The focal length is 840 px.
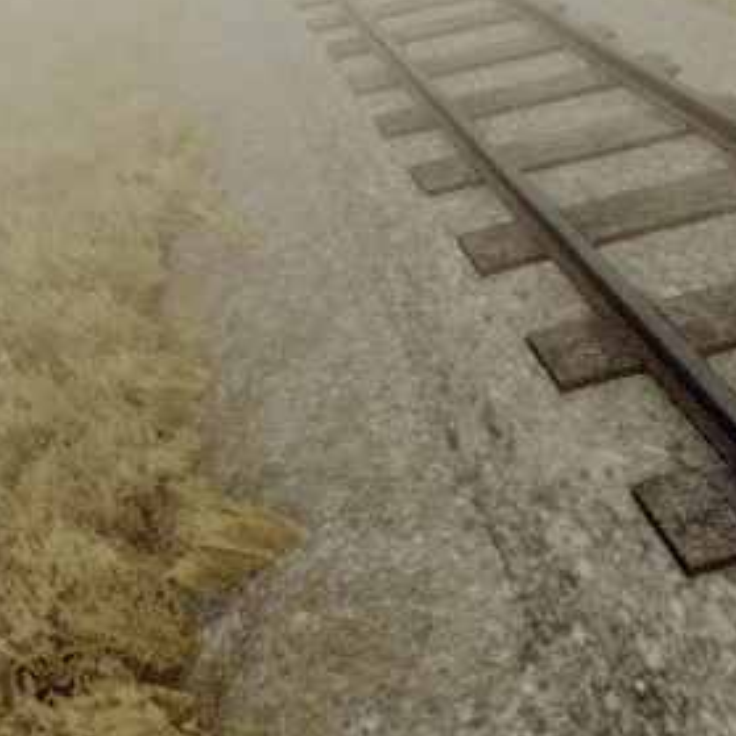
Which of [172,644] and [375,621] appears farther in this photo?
[172,644]

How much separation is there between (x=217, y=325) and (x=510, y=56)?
4.23 m

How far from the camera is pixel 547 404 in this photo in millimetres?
3852

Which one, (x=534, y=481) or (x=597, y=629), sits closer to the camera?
(x=597, y=629)

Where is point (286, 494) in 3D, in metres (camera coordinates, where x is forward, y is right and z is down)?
(3.94, -0.37, 0.61)

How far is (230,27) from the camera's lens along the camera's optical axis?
1159 centimetres

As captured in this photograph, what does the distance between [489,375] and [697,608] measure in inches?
66.5

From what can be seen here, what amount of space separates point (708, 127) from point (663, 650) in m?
4.37

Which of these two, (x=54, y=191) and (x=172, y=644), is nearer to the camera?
(x=172, y=644)

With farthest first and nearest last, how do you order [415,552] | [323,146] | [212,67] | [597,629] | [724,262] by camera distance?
[212,67] > [323,146] > [724,262] > [415,552] > [597,629]

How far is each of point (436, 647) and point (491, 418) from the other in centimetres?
125

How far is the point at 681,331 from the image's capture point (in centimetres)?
405

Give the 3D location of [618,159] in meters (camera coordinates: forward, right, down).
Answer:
(5.96, 1.75, -1.40)

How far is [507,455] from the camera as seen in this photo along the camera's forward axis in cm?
370

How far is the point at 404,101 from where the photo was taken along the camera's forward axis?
25.2 ft

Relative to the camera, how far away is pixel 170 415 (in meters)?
5.12

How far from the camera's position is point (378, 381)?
4.52 m

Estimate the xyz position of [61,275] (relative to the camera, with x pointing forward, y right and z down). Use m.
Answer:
(6.69, -2.26, -0.64)

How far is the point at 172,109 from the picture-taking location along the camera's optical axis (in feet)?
27.7

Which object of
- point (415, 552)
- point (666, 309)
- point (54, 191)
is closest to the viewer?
point (415, 552)

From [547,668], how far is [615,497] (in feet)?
2.60

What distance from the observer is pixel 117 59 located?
38.1 feet

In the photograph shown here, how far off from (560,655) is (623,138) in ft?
14.1
